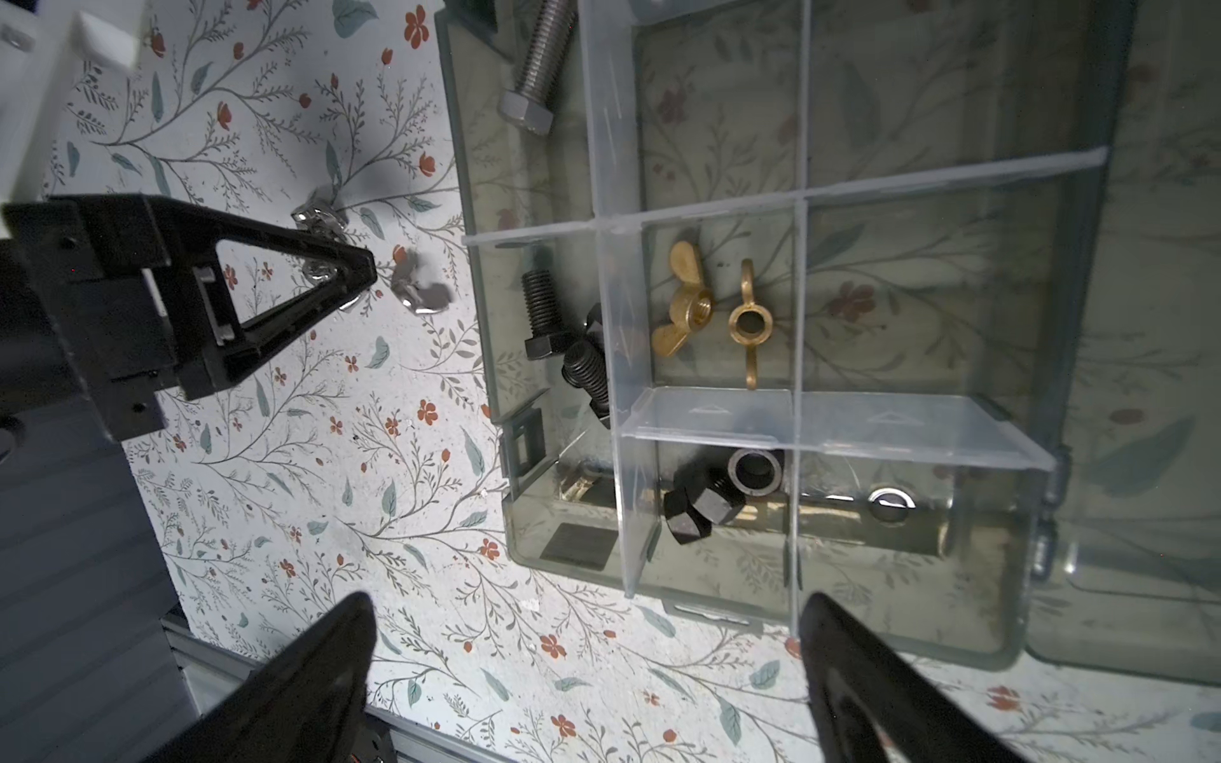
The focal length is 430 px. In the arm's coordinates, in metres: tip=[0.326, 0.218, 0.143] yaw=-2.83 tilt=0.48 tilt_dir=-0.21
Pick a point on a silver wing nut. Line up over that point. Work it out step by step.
Silver wing nut: at (419, 294)
Going straight down, the gripper lands at: (694, 420)
Offset right in the picture ≈ -0.167 m
Offset up in the picture ≈ 0.054 m
Picture right, in the arm's axes = (cos(yaw), sin(yaw)) = (cos(-2.83), sin(-2.83)) = (-0.952, -0.307)
Picture up, in the arm's axes = (-sin(yaw), cos(yaw)) = (0.307, -0.952)
Move = offset right × picture right + offset up × picture up = -0.167 × (-0.952, -0.307) + 0.054 × (0.307, -0.952) = (0.176, 0.000) m
Target = tip + move = (0.326, 0.218) + (0.176, 0.000) = (0.502, 0.218) m
Distance to move = √(0.176² + 0.000²) = 0.176 m
Lined up already (within 0.02 m)? 0.176 ≥ 0.02, so no
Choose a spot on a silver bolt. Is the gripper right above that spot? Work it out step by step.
Silver bolt: at (539, 67)
Going straight down, the gripper lands at: (694, 420)
Offset right in the picture ≈ -0.069 m
Offset up in the picture ≈ 0.147 m
Picture right, in the arm's axes = (cos(yaw), sin(yaw)) = (cos(-2.83), sin(-2.83)) = (-0.952, -0.307)
Picture up, in the arm's axes = (-sin(yaw), cos(yaw)) = (0.307, -0.952)
Move = offset right × picture right + offset up × picture up = -0.069 × (-0.952, -0.307) + 0.147 × (0.307, -0.952) = (0.111, -0.119) m
Target = tip + move = (0.326, 0.218) + (0.111, -0.119) = (0.437, 0.099) m
Distance to move = √(0.111² + (-0.119)²) = 0.163 m
Lined up (within 0.02 m)? 0.163 ≥ 0.02, so no
